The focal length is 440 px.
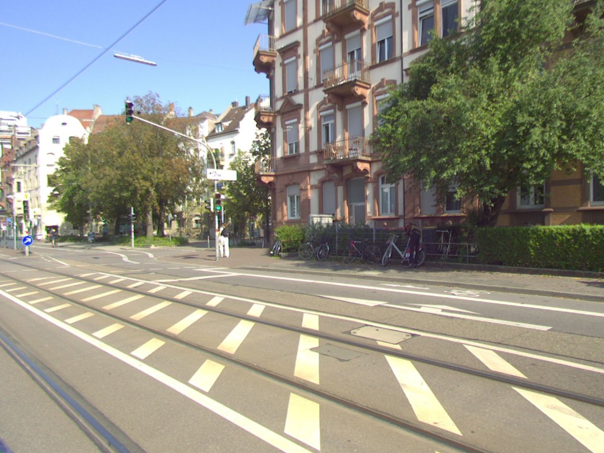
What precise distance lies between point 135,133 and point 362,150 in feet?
82.0

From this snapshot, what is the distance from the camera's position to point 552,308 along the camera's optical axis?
23.8ft

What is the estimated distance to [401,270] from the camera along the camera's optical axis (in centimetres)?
1355

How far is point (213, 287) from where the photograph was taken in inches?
456

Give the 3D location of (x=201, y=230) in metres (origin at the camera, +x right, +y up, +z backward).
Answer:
(-14.92, -0.60, -66.76)

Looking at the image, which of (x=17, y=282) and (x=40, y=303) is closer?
(x=40, y=303)

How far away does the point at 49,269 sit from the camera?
62.4 ft

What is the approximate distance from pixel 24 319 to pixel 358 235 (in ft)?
36.2

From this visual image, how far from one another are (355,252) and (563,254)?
7.14m

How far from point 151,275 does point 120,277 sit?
1.00 meters

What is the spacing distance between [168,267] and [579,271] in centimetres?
1542

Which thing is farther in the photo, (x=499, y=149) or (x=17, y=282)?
(x=17, y=282)

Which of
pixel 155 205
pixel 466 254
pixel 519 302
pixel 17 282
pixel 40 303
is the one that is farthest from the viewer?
pixel 155 205

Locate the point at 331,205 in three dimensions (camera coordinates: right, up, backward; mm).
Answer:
(1663, 1146, -24031)

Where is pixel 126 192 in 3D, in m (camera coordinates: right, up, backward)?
(-14.90, 2.86, -38.72)

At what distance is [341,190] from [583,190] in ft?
38.4

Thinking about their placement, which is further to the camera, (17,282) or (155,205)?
(155,205)

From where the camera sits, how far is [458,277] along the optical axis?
11189mm

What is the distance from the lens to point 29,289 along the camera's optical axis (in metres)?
12.3

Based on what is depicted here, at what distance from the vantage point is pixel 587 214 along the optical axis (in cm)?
1419

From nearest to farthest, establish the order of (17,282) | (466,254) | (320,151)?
1. (466,254)
2. (17,282)
3. (320,151)

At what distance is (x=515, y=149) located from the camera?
1028 cm

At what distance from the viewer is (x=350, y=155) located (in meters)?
22.9
